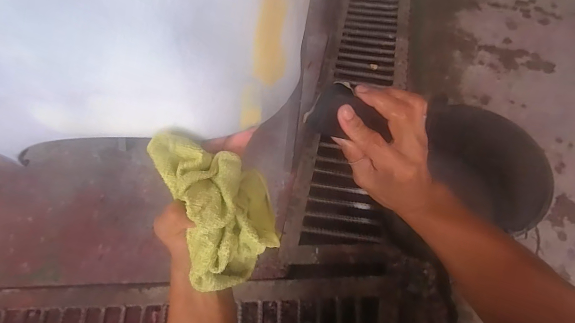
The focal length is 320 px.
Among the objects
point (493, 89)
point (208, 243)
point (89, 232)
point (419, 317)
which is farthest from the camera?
point (493, 89)

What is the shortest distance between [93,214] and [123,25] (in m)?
0.864

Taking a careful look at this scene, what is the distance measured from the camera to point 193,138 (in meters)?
0.295

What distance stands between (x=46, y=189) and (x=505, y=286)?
3.831ft

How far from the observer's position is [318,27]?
1.340 meters

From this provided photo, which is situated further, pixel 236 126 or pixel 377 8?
pixel 377 8

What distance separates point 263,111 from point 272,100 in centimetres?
1.3

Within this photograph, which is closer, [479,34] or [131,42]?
[131,42]

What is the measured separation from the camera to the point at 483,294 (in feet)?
1.044

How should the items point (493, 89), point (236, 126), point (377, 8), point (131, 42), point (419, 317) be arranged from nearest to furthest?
point (131, 42) < point (236, 126) < point (419, 317) < point (493, 89) < point (377, 8)

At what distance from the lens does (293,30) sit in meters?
0.285

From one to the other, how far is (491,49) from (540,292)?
47.93 inches

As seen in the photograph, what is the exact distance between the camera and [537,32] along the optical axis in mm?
1277

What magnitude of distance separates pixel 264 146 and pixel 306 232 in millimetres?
302

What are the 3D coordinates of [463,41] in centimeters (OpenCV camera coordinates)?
(68.5, -46.7, 124.1)

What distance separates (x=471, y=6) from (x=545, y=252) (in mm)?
1055

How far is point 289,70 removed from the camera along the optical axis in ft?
0.976

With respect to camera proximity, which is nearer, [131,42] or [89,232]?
[131,42]

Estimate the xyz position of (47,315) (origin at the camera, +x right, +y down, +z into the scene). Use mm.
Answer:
(-612, 394, 815)

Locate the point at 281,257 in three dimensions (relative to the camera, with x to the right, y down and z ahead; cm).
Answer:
(-1.7, 25.6, 85.3)

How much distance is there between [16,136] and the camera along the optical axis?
34.1 cm

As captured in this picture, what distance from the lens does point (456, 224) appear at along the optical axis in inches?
13.55

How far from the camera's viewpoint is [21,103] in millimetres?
297
